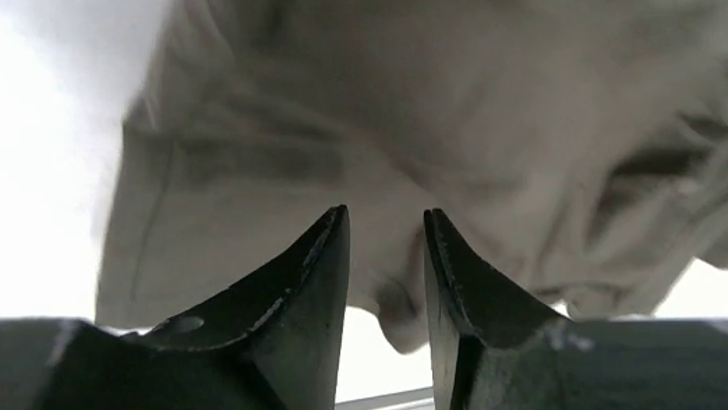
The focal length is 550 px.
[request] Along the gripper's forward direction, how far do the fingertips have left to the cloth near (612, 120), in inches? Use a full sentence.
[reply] The approach-axis offset between the TCP and the cloth near (612, 120) is 1.1 inches.
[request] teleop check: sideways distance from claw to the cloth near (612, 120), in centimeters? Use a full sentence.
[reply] In the left-right direction, the cloth near (612, 120) is displaced from the claw by 6.6 centimeters to the right.
